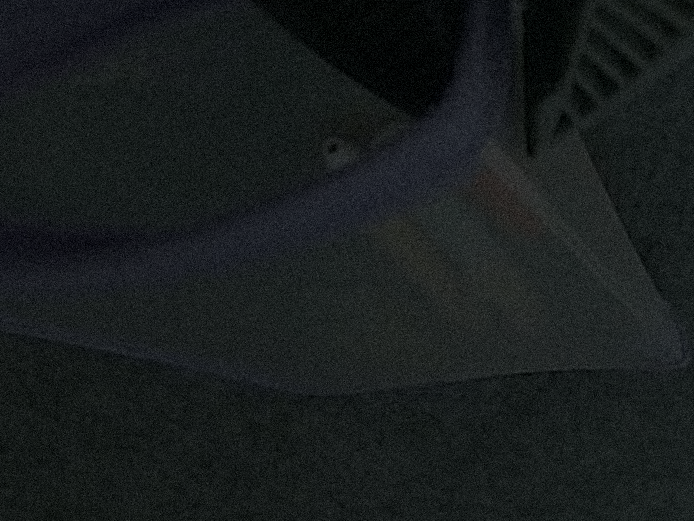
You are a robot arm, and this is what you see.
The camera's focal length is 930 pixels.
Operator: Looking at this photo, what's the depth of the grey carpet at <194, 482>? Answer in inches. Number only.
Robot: 13.8
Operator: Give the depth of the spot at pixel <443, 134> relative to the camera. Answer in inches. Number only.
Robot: 4.3
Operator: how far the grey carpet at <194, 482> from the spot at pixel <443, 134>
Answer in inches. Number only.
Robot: 10.6
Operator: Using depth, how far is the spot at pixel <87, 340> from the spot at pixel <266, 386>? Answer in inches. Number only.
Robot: 2.6
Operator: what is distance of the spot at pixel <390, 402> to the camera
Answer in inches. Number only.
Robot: 12.8
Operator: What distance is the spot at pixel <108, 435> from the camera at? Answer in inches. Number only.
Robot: 13.9
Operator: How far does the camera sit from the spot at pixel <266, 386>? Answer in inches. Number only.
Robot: 13.1
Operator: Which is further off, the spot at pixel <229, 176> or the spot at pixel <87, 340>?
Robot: spot at pixel <87, 340>
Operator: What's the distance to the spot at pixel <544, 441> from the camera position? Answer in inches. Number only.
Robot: 12.4
